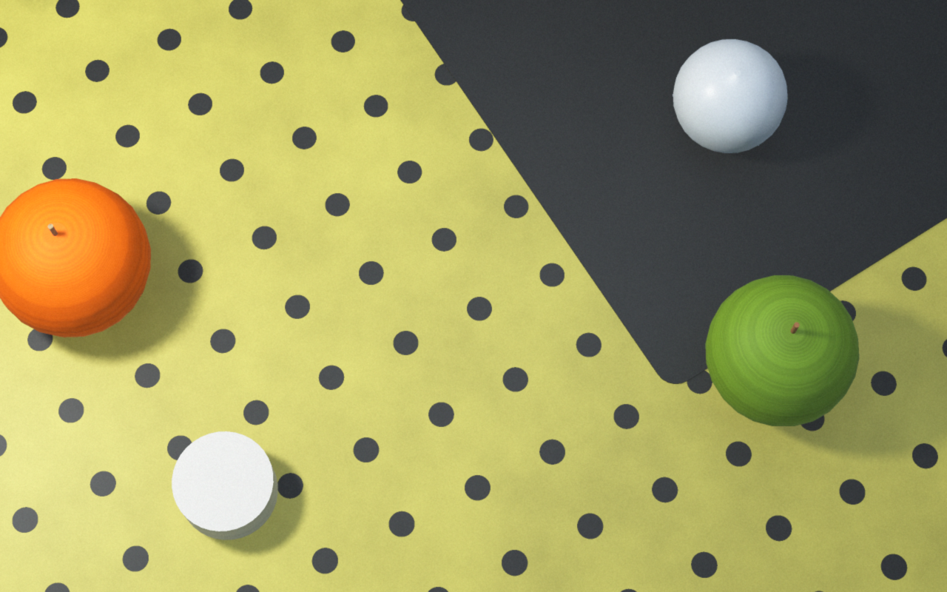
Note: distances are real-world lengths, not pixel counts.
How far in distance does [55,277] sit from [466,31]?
10.04 inches

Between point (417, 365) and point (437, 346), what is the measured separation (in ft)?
0.046

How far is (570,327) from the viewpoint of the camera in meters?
0.945

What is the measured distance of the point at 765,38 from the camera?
0.992 m

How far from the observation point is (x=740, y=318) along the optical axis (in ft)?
2.900

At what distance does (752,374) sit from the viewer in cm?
87.7

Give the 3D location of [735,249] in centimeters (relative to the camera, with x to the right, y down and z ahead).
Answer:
(13.2, -2.4, 95.7)

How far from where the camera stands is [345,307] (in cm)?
94.8

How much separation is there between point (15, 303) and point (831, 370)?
382 millimetres

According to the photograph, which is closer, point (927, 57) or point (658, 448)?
point (658, 448)

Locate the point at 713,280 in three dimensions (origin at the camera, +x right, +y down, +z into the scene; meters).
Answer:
(0.120, -0.008, 0.952)

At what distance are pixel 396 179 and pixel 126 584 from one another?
0.242m

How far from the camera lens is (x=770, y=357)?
873 mm

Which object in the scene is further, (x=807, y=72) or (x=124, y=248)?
(x=807, y=72)

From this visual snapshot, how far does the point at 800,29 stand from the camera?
39.10 inches

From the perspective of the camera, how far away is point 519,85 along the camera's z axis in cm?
98.4
